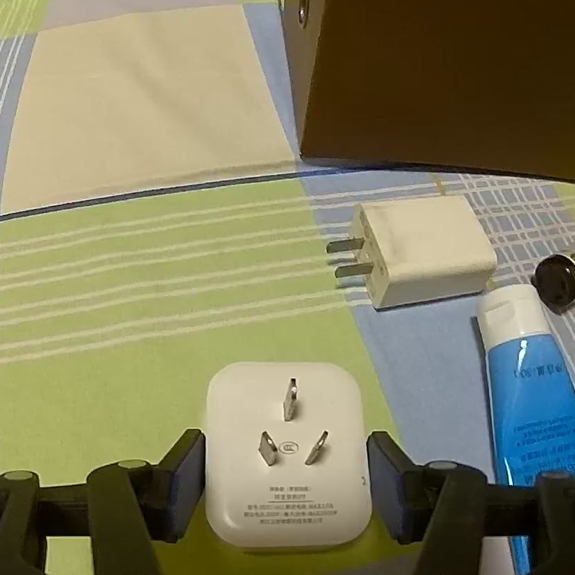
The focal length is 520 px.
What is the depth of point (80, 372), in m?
0.186
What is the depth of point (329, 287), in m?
0.216
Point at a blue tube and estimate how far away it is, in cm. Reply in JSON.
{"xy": [538, 431], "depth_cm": 17.5}
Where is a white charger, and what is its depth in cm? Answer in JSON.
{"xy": [286, 437], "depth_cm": 14.2}
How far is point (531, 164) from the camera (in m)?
0.254
